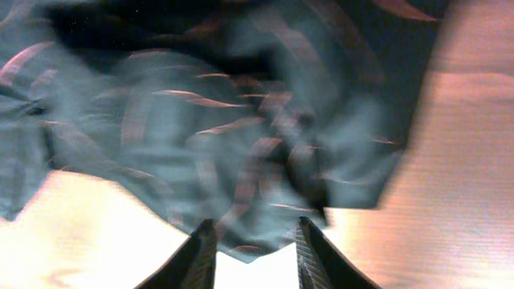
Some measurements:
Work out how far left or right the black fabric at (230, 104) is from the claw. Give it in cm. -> My estimate is 1.3 cm to the left.
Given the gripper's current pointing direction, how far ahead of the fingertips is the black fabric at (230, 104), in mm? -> I'd say 65 mm.
